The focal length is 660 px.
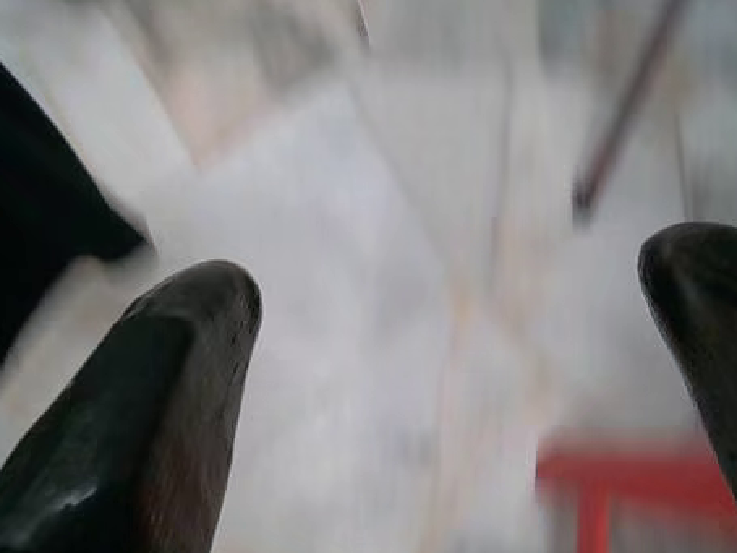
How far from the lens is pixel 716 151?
0.869 meters

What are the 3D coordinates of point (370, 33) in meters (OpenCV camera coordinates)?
(0.002, -0.323, 0.883)

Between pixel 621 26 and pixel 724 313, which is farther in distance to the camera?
pixel 621 26

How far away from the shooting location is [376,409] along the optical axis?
0.733 meters

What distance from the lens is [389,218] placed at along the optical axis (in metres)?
0.808

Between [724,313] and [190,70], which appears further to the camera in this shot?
[190,70]

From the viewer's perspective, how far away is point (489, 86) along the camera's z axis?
2.864ft

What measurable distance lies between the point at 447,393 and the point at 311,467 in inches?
6.84

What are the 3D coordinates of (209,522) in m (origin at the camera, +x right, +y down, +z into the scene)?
(-0.018, 0.029, 0.075)

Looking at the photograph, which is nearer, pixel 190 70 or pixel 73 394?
pixel 73 394

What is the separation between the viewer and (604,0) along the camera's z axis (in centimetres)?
93.1

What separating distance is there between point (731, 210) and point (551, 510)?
0.448m

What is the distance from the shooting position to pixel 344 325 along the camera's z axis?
75.8 cm

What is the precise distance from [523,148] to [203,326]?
2.708 ft

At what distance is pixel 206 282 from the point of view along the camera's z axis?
0.087 m

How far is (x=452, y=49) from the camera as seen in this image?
0.886 metres

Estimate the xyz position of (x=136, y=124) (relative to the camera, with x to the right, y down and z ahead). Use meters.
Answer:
(-0.287, -0.188, 0.811)

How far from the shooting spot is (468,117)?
85.7 cm

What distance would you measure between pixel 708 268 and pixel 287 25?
869 mm

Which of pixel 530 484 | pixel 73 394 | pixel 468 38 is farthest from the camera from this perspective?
pixel 468 38

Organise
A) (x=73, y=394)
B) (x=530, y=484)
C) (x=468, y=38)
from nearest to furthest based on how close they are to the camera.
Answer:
1. (x=73, y=394)
2. (x=530, y=484)
3. (x=468, y=38)

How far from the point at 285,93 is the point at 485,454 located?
0.505 m

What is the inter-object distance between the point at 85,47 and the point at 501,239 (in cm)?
58.1
